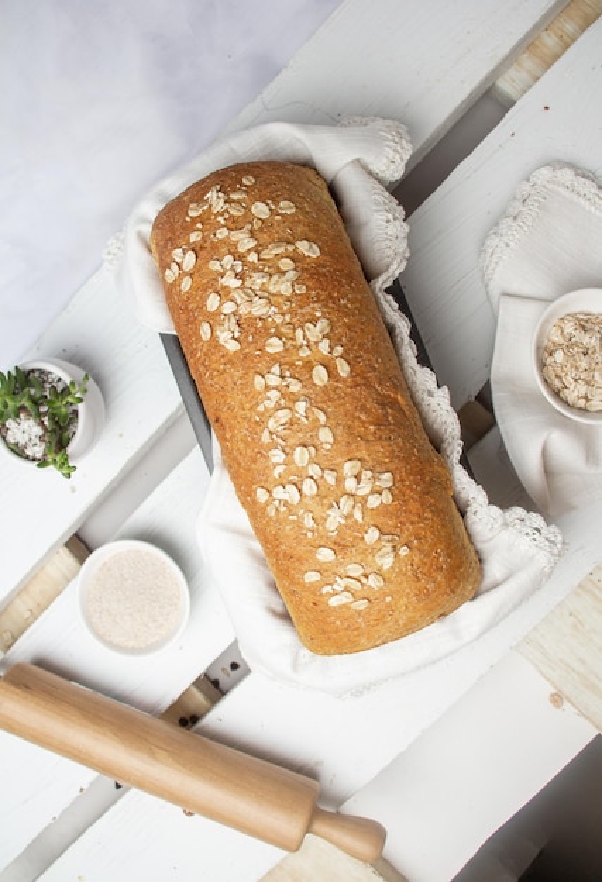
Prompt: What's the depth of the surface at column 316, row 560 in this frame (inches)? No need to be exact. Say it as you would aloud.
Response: twenty-eight inches

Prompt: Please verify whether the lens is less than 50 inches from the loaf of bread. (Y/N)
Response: Y

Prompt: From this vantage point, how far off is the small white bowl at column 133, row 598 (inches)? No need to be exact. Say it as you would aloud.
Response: thirty-three inches

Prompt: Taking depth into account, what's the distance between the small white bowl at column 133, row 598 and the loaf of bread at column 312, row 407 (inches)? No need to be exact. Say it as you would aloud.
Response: eight inches

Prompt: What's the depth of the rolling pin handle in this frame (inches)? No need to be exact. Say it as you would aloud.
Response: thirty-two inches

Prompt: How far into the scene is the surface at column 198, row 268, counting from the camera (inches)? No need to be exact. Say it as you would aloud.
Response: twenty-eight inches

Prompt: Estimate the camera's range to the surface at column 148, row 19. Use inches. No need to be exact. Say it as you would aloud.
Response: thirty-four inches

